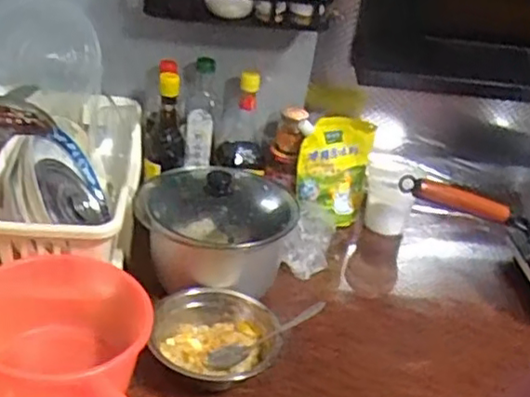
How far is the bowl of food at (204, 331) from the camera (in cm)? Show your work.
Edges: (148, 341), (283, 341)
Actual size ~ 17.9 cm
Apparent size = 283 - 148 = 135 px
Focal length ~ 660 px
Distance from the camera = focal length * actual size / apparent size = 660 * 17.9 / 135 = 87.5 cm
